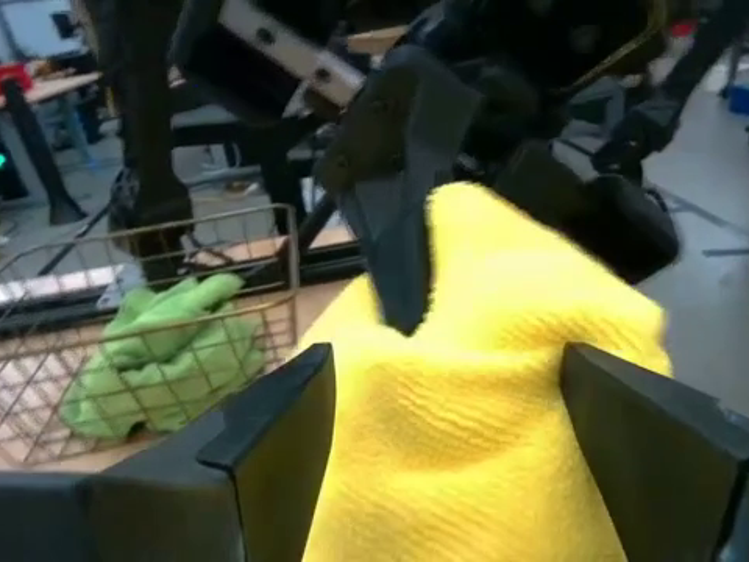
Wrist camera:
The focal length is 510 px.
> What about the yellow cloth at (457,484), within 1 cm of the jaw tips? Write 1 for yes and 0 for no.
0
